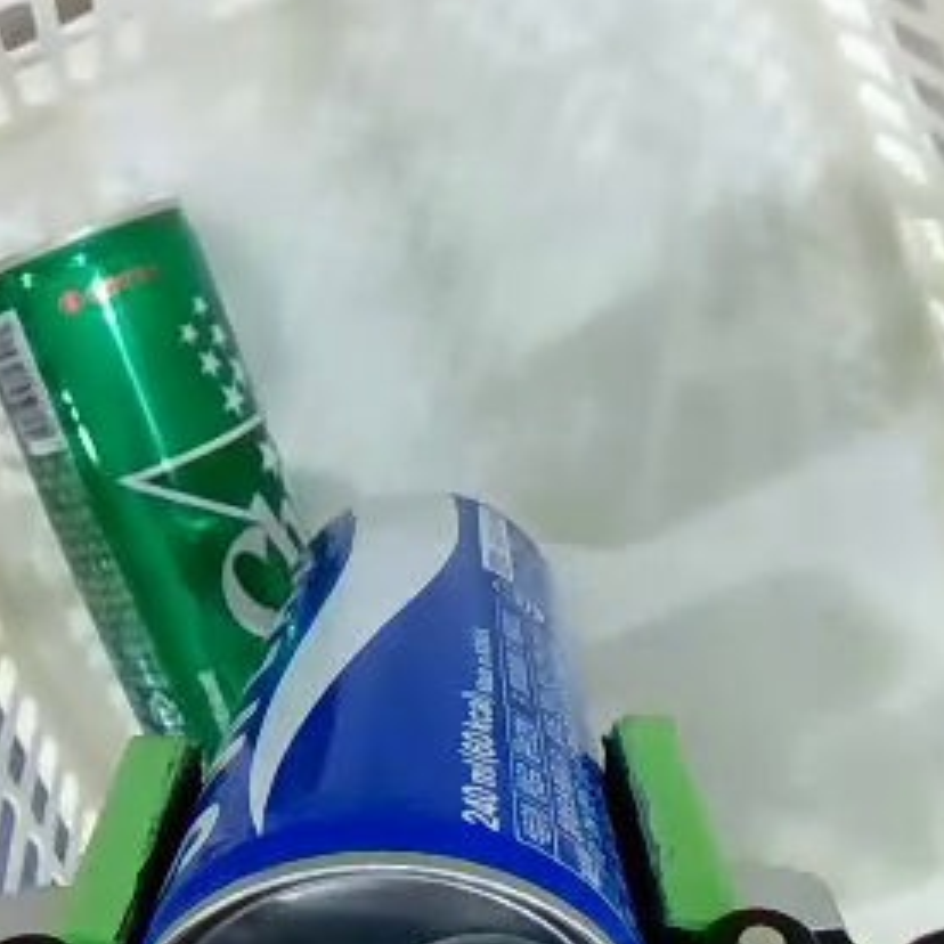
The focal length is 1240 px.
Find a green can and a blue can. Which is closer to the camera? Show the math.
Green can: at (138, 453), depth ≈ 24.2 cm
Blue can: at (401, 884), depth ≈ 10.1 cm
Compare the depths: 10.1 < 24.2
Closer: blue can
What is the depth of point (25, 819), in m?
0.269
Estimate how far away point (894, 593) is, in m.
0.292
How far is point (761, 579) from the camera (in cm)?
29.3
